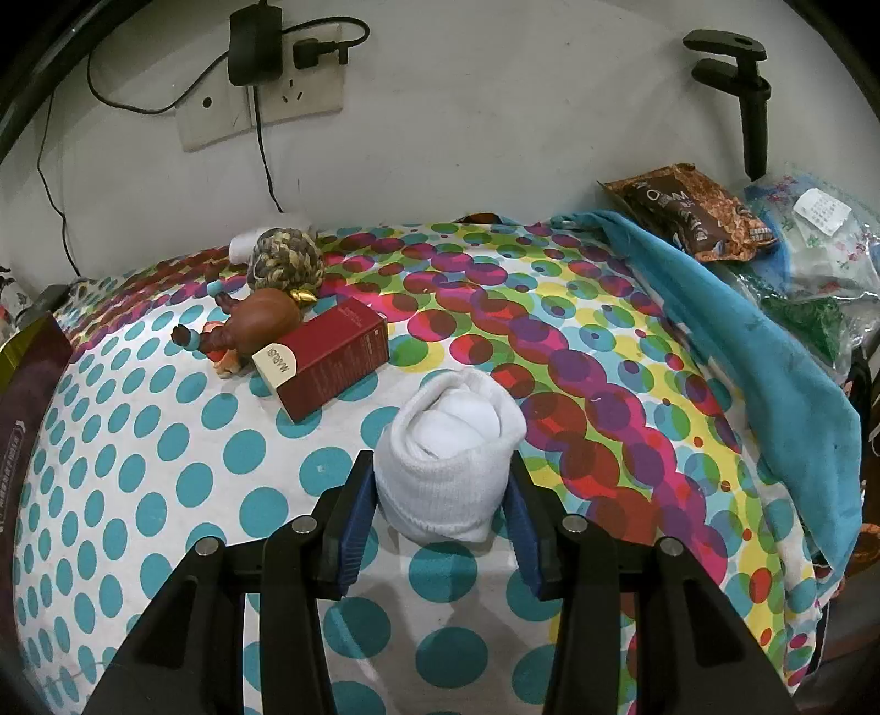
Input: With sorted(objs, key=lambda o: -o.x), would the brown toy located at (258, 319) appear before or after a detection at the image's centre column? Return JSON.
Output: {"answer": "after"}
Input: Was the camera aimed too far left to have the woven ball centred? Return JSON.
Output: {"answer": "no"}
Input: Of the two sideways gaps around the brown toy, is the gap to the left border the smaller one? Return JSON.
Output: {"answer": "yes"}
